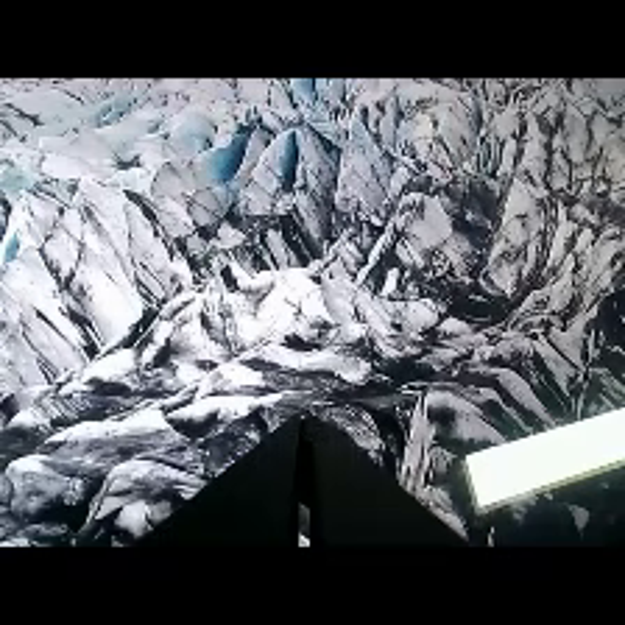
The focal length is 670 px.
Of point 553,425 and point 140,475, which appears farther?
point 553,425

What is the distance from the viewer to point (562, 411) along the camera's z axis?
0.571 meters

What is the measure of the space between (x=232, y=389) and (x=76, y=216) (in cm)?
17.0

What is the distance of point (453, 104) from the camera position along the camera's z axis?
0.606 m

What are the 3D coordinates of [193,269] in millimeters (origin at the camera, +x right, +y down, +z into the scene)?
(-74, -41, 504)

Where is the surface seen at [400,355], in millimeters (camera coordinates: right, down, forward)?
(86, 26, 538)

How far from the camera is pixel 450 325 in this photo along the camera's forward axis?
0.558 m

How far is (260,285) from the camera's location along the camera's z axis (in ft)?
1.694

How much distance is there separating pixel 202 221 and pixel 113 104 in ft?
0.369

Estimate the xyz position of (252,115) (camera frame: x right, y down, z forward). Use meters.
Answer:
(-0.033, -0.170, 0.547)

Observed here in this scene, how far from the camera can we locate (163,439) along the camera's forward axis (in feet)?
1.542

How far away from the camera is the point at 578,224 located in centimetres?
61.5

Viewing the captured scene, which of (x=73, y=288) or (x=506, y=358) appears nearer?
(x=73, y=288)

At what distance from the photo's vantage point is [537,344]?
0.577 meters

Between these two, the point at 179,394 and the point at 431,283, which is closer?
the point at 179,394

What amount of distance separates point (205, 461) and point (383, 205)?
257 millimetres

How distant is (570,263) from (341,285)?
223mm

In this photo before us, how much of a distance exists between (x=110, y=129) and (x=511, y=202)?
35.0 cm

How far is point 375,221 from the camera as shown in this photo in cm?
55.8

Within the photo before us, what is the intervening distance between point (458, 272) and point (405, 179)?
0.299 feet

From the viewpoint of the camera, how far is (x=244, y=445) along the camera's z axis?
0.485 metres
